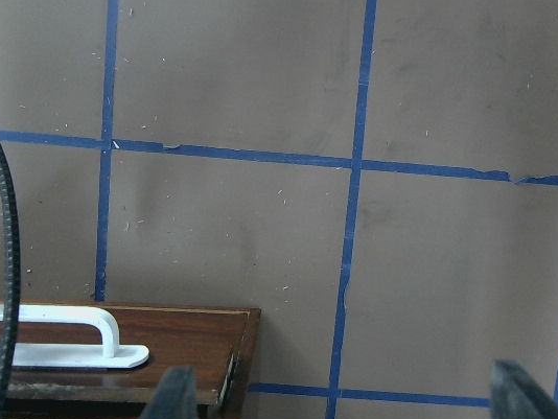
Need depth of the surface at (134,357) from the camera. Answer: 36.3 cm.
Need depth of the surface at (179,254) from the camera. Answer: 49.2 cm.
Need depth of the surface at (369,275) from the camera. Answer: 49.0 cm.
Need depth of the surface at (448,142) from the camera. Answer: 47.0 cm.
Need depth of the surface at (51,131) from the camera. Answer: 47.9 cm.
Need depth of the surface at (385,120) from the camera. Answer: 46.8 cm.
